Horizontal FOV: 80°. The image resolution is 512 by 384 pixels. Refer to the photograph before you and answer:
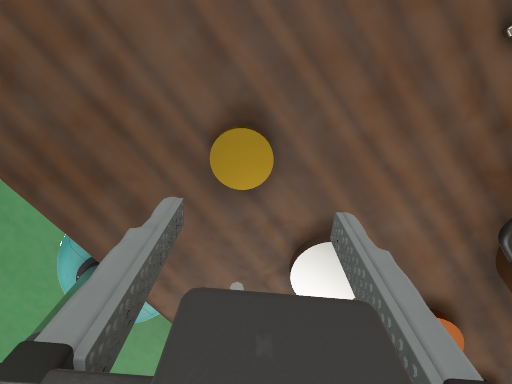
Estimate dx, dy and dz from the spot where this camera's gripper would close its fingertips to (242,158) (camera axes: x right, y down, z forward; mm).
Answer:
(-13, -44, 101)

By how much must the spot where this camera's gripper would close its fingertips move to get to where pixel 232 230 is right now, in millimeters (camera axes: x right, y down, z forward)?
(-25, 24, 143)

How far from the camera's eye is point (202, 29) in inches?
9.66

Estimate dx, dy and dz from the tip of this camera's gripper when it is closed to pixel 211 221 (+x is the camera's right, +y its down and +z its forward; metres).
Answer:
(-0.046, 0.015, 0.140)

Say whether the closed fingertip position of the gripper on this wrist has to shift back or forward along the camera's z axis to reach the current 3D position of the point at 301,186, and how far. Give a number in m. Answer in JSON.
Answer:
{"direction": "forward", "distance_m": 0.126}

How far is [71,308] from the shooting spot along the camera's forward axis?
0.084 metres

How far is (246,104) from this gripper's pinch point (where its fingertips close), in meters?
0.134

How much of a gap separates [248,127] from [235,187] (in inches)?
2.16

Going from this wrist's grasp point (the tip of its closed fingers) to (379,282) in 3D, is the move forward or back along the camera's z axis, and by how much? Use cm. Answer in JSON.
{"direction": "back", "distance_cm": 5.9}

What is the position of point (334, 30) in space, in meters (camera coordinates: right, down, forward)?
(0.063, -0.129, 0.245)

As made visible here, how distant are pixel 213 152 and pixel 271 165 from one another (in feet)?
0.171

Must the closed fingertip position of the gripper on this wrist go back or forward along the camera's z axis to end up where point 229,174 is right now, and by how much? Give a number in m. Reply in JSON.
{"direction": "forward", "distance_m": 0.107}

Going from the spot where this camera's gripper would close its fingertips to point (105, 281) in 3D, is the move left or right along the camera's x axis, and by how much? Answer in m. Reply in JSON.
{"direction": "left", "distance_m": 0.048}

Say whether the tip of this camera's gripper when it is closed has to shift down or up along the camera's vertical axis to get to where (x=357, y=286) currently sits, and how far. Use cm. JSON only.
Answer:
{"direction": "down", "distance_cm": 2.4}

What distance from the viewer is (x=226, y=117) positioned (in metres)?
0.270

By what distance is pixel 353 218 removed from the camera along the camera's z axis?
15.8 cm

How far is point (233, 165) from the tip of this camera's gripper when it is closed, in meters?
0.113

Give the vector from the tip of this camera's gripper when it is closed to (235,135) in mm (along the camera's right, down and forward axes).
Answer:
(-19, -63, 94)

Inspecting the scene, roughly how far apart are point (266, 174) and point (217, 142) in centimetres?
5.1

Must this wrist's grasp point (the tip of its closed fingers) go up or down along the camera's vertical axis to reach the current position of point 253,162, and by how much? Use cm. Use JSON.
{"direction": "up", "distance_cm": 4.1}
